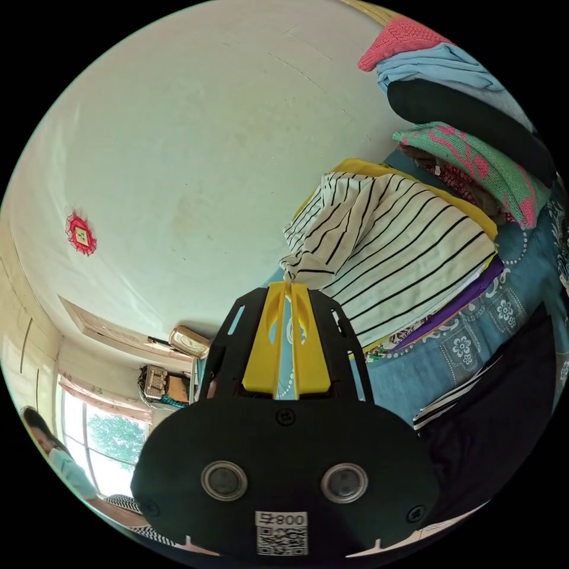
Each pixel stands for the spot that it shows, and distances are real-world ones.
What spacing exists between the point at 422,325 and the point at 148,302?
172.5cm

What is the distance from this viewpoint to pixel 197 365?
175.5 cm

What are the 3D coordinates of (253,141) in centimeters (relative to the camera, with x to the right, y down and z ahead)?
(-13.8, -59.7, 50.9)

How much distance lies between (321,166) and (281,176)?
0.622 feet

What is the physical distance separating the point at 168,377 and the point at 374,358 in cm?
397.3

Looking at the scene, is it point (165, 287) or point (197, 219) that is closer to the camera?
point (197, 219)

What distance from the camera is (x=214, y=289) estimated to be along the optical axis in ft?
3.71

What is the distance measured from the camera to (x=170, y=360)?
2586 mm

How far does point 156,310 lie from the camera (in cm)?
123.4

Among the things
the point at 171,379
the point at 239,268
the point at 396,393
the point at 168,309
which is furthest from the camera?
the point at 171,379

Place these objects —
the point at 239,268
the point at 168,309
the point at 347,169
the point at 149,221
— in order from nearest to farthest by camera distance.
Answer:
the point at 347,169 → the point at 149,221 → the point at 239,268 → the point at 168,309

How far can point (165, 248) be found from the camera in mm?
815

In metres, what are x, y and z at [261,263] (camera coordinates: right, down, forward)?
(-0.160, -0.162, 1.014)

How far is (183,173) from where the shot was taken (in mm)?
543

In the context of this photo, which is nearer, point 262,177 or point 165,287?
point 262,177

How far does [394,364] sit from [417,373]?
2.79 inches

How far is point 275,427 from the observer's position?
0.04 metres

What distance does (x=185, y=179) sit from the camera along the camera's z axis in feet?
1.86

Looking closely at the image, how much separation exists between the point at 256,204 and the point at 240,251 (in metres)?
0.29

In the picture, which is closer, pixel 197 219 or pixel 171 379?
pixel 197 219

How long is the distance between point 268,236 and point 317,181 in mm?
385

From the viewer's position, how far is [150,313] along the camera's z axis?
125.7 cm

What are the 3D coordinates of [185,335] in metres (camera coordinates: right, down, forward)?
(-1.004, 0.454, 1.429)
